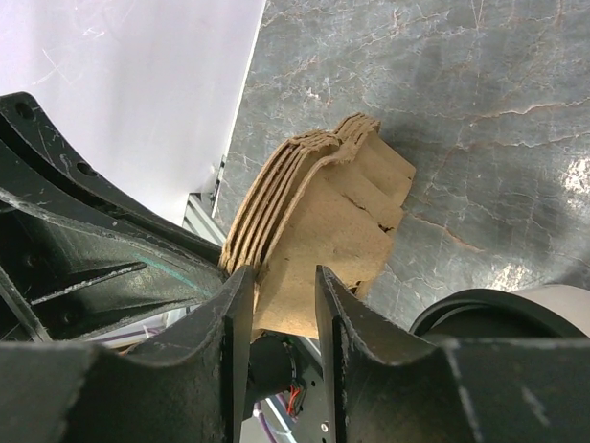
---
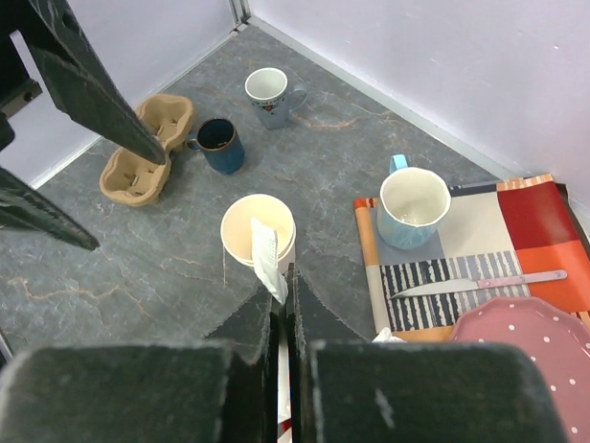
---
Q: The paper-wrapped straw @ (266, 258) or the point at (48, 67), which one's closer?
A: The paper-wrapped straw @ (266, 258)
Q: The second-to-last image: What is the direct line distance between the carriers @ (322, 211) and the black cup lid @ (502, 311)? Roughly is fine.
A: 81 mm
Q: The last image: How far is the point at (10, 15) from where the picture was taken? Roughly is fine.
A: 175 mm
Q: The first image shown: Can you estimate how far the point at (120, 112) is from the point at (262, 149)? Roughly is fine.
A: 201 mm
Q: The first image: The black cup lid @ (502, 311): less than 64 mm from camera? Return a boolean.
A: False
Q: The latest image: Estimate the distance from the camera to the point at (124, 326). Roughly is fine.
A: 547 mm
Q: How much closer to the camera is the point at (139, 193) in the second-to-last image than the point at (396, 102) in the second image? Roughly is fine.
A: 95 mm
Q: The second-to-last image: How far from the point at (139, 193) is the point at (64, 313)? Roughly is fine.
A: 437 mm
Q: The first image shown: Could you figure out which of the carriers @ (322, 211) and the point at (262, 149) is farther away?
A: The point at (262, 149)
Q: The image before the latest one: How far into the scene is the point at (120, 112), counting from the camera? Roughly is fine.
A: 488 mm
